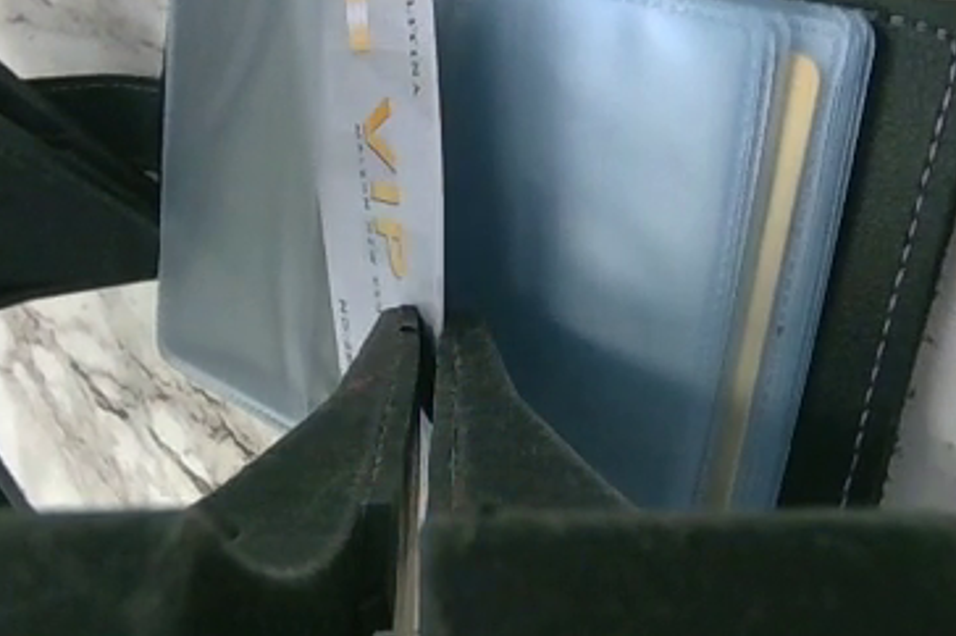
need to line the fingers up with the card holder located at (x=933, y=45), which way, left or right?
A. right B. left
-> A. right
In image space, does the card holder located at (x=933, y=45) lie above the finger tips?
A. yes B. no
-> A. yes
